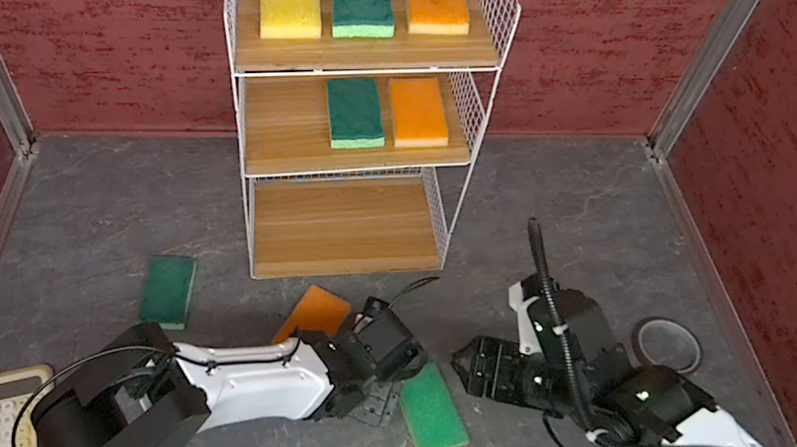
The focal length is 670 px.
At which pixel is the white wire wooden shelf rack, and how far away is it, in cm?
(370, 50), 75.1 cm
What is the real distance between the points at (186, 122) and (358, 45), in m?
0.575
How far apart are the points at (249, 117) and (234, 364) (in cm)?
46.1
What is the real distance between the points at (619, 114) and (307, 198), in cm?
59.9
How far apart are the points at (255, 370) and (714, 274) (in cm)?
89.7
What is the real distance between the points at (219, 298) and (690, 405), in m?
0.657
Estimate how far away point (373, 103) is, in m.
0.907
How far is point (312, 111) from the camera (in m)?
0.924
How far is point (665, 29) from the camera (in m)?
1.086
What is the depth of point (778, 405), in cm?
96.9
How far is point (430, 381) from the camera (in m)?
0.925
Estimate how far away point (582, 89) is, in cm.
118.0
